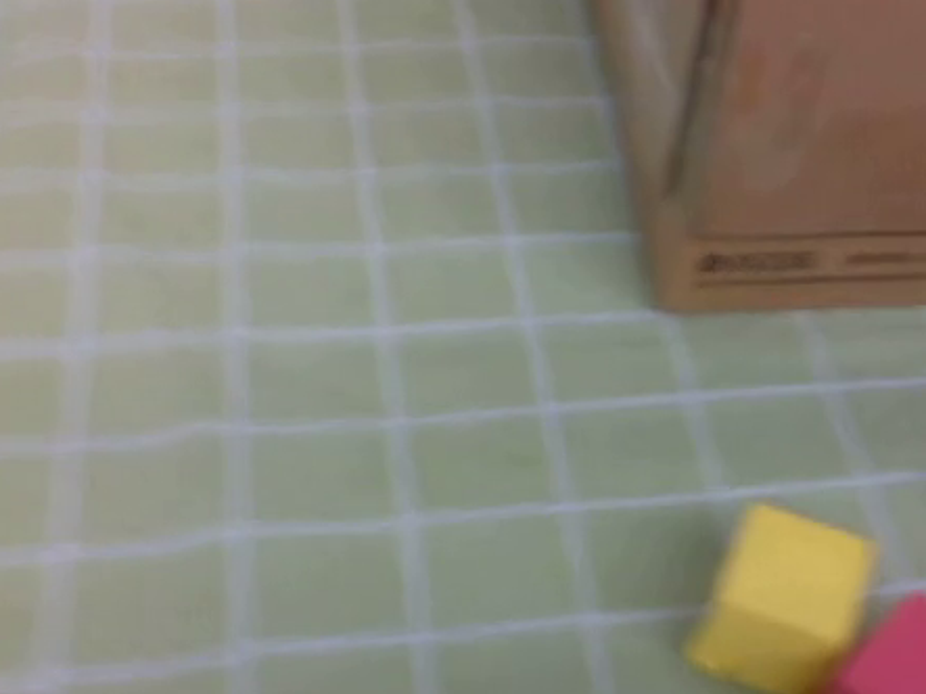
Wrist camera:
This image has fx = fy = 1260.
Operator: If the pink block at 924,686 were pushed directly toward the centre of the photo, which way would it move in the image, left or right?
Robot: left
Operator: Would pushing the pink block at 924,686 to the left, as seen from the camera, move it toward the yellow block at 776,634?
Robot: yes
